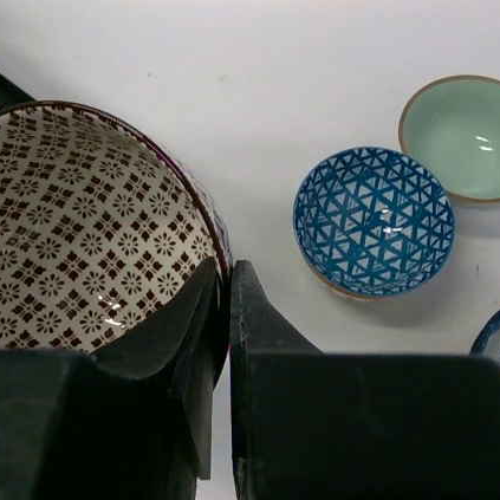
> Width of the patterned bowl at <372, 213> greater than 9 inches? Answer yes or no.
No
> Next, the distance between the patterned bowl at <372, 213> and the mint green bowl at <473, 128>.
4.8 inches
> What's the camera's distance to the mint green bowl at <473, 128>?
16.0 inches
